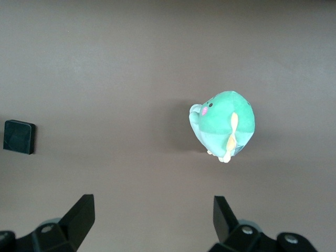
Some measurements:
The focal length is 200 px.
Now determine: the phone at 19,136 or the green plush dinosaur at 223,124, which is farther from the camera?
The phone.
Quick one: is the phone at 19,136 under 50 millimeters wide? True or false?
False.
